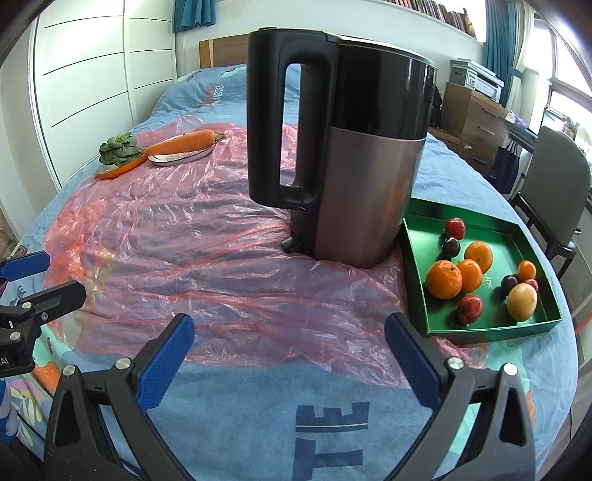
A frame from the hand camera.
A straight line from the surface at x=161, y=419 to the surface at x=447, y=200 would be 54 centimeters long.
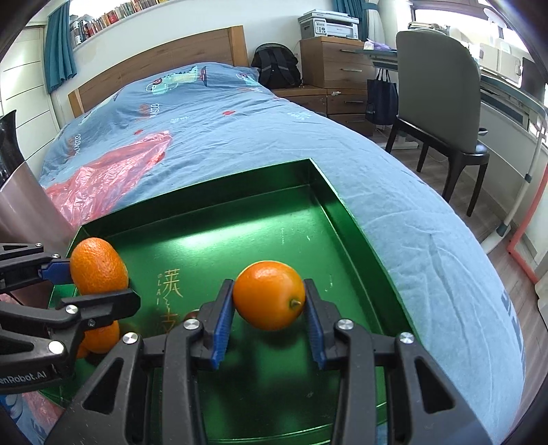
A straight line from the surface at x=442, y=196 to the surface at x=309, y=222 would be 81 centimeters long.
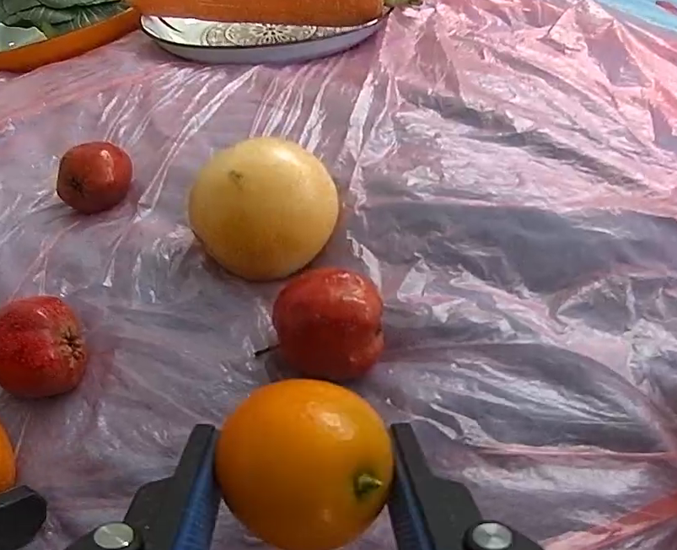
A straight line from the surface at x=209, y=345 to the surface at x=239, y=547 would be 7 centimeters long.
